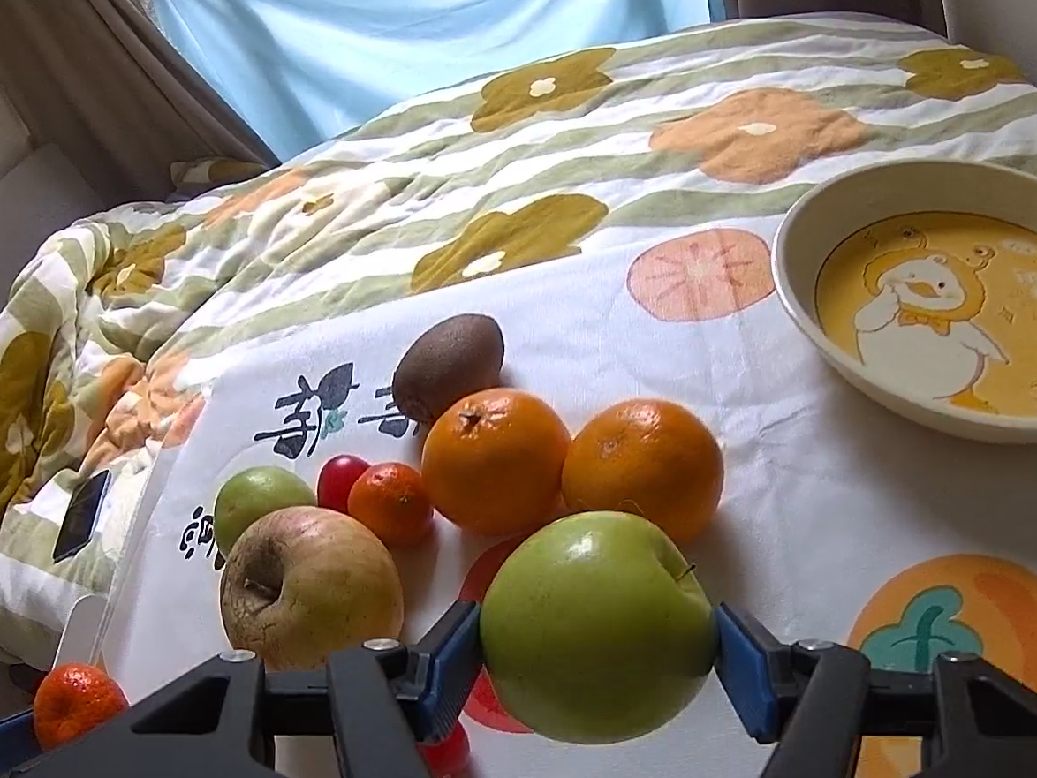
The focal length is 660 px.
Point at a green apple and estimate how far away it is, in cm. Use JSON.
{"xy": [598, 627], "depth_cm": 11.6}
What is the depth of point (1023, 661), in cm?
17.9
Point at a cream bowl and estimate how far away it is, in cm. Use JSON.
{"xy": [797, 291], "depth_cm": 27.8}
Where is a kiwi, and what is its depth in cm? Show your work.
Position in the image: (450, 362)
Endpoints: (393, 398), (502, 335)
Size in pixels = √((502 − 393)² + (398 − 335)²) = 126 px
Actual size ≈ 6.1 cm
Distance from the camera = focal length × actual size / size in pixels = 660 × 6.1 / 126 = 32.0 cm
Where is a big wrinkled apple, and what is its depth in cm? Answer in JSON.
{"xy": [311, 592], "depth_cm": 20.3}
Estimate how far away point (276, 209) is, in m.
0.99
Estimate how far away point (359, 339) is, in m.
0.39
